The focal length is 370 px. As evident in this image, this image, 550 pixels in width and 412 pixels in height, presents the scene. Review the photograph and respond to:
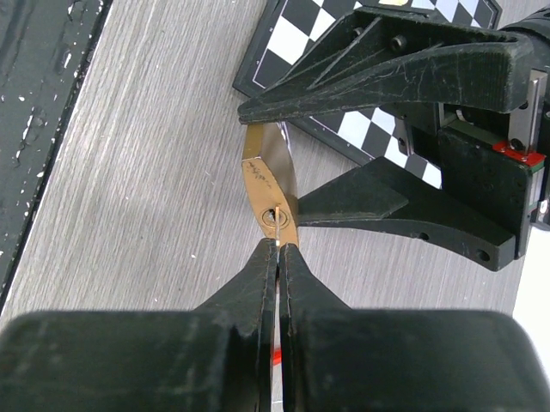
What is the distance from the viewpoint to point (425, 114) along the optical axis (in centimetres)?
18.4

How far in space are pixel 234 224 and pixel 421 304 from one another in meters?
0.303

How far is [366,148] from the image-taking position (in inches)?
16.20

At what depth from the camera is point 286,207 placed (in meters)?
0.176

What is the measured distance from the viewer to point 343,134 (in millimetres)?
395

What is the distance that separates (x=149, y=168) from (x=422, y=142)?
0.220 meters

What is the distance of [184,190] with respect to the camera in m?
0.337

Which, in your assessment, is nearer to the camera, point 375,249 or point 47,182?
point 47,182

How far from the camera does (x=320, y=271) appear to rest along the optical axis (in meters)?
0.416

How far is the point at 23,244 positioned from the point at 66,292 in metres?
0.048

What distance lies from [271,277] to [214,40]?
0.978 feet

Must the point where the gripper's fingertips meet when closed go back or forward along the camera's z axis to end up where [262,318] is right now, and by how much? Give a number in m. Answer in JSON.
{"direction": "back", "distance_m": 0.073}

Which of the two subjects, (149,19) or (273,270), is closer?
(273,270)

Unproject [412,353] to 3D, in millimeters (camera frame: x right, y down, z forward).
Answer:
(12, 13, 32)

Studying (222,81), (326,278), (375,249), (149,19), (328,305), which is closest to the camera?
(328,305)

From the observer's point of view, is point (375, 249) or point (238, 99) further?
point (375, 249)

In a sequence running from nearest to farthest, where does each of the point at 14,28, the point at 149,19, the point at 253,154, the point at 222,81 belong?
the point at 253,154
the point at 14,28
the point at 149,19
the point at 222,81

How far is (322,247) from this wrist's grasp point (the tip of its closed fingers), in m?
0.272

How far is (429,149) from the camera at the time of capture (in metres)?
0.217

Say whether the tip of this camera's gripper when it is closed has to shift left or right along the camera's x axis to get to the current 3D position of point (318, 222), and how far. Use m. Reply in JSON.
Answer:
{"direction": "right", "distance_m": 0.024}

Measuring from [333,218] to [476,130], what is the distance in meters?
0.086

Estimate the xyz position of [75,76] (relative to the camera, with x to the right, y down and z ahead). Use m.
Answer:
(-0.155, -0.100, 0.291)

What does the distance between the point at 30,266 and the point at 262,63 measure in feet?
0.840

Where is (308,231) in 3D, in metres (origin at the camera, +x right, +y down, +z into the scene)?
(0.037, 0.028, 0.405)

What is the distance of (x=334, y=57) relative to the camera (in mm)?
186

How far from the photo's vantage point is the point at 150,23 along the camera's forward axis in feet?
1.032

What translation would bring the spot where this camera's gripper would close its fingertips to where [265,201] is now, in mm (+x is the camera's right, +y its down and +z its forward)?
(-5, -19, 24)
